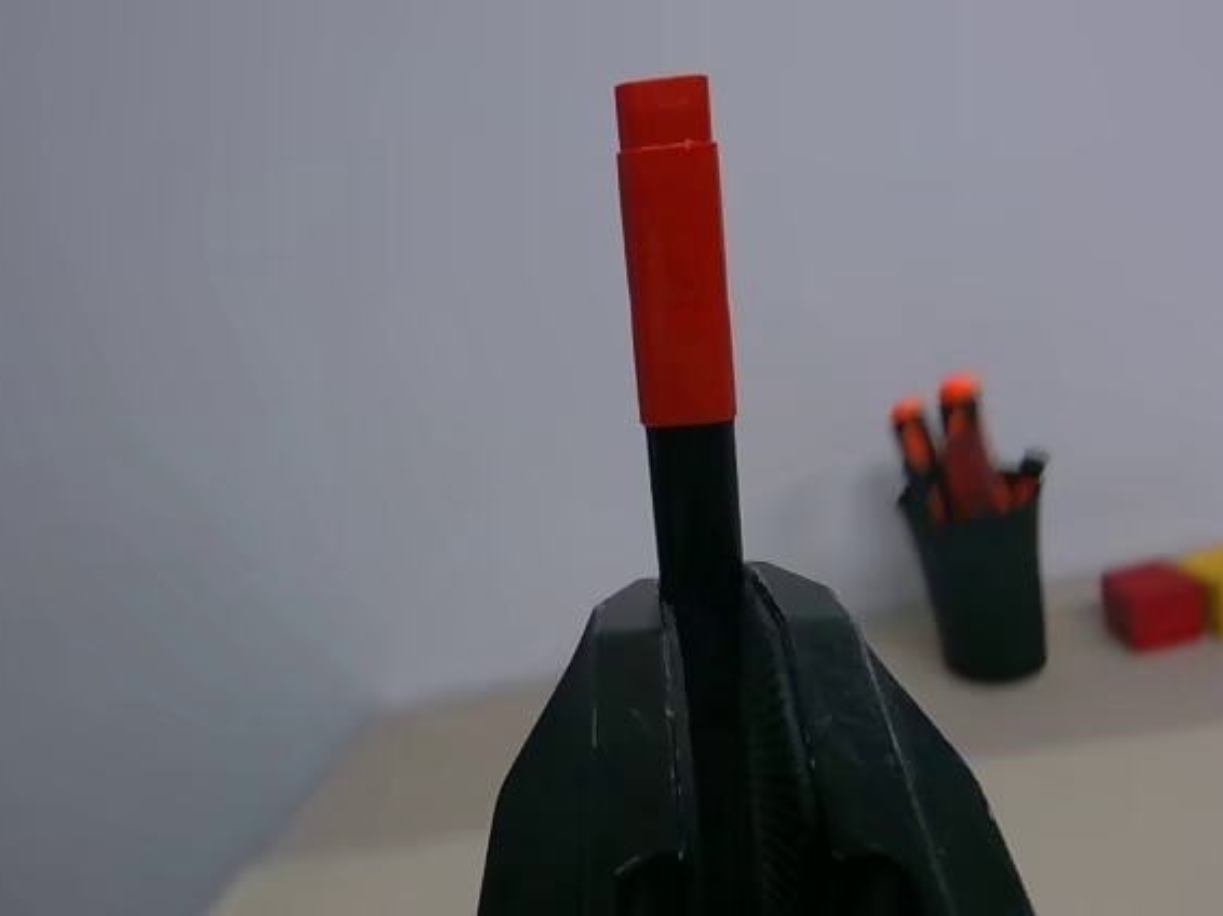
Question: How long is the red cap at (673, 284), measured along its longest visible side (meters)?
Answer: 0.034 meters

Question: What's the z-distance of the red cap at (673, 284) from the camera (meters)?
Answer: 0.087 meters

